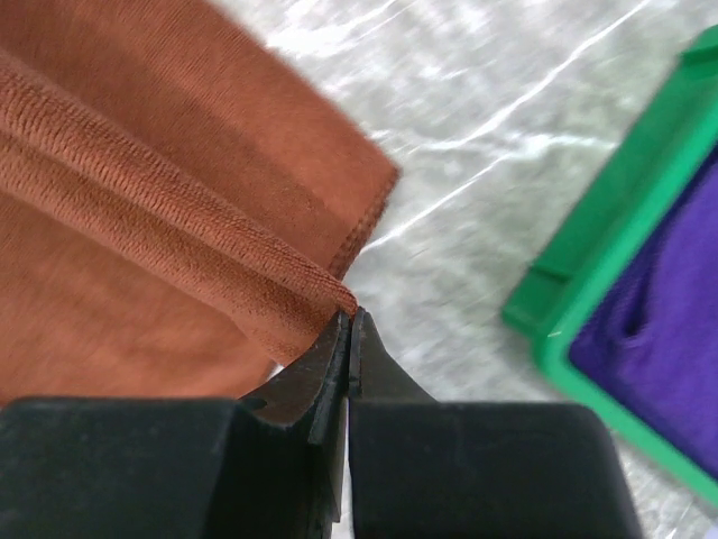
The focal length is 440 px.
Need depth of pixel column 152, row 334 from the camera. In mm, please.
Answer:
201 mm
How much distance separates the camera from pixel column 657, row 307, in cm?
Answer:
21.9 cm
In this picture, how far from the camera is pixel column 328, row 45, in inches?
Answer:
8.1 in
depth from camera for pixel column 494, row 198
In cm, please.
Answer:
24.9 cm
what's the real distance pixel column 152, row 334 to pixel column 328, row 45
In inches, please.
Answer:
6.2 in
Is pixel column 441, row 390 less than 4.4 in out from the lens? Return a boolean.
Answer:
false
